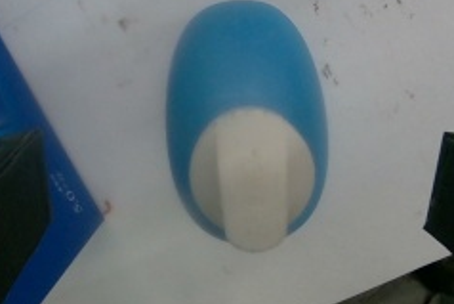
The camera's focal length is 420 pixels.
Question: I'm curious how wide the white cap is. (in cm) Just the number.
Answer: 3.2

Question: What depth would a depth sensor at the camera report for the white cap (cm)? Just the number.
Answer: 10.0

